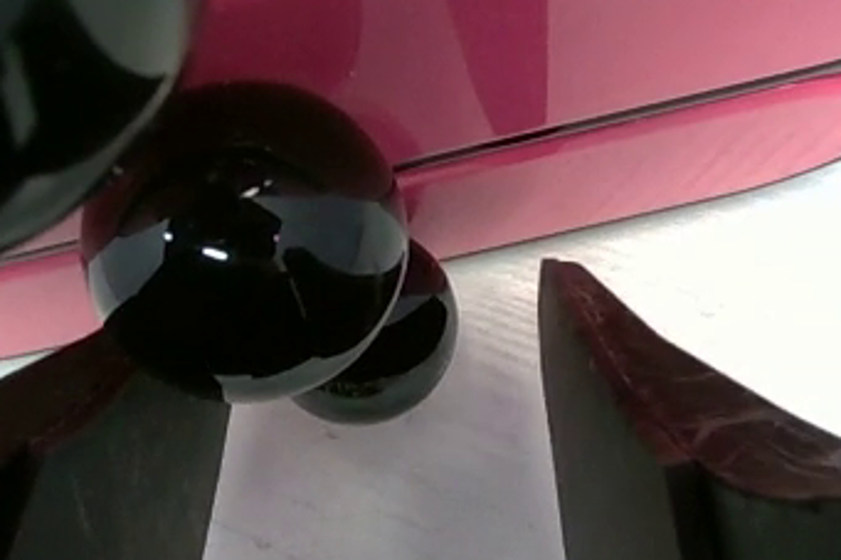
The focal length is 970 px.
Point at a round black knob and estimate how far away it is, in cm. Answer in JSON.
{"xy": [245, 242], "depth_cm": 8.5}
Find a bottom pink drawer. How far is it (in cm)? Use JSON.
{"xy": [716, 149], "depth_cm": 14.4}
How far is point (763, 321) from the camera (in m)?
0.18
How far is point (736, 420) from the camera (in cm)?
8.5
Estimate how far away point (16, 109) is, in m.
0.06
